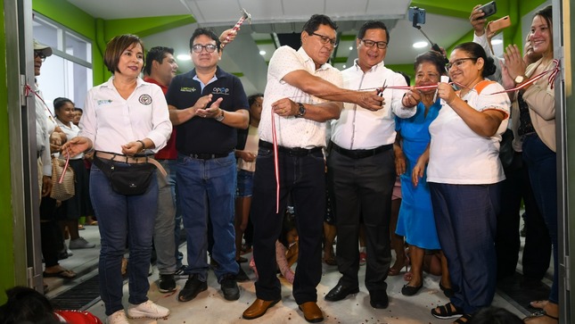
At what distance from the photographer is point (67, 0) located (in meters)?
6.92

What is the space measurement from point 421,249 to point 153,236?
1937mm

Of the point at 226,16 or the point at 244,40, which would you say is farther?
the point at 244,40

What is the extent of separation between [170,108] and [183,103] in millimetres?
89

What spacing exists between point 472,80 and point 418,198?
3.27ft

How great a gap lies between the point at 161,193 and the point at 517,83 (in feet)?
7.87

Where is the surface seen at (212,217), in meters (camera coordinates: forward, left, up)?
(3.01, 0.51, -0.38)

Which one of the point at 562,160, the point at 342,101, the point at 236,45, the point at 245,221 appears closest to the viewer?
the point at 562,160

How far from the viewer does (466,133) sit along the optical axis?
7.43 feet

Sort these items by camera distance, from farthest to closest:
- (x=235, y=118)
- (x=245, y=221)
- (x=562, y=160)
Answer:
(x=245, y=221) → (x=235, y=118) → (x=562, y=160)

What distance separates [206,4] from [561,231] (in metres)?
5.22

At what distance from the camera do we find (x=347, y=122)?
2777 millimetres

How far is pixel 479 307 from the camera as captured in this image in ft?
7.54

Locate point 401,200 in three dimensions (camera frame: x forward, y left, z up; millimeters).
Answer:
(3430, -894, -300)

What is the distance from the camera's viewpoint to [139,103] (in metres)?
2.44

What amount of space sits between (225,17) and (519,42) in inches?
179

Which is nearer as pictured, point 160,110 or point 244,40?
point 160,110

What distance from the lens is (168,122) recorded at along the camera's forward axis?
2533 mm

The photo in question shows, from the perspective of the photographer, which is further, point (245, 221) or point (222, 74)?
point (245, 221)

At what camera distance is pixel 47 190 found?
124 inches

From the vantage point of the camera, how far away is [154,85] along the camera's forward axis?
8.39 feet

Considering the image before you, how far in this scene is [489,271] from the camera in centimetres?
230

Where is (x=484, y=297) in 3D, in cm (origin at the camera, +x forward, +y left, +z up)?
(229, -103, -71)
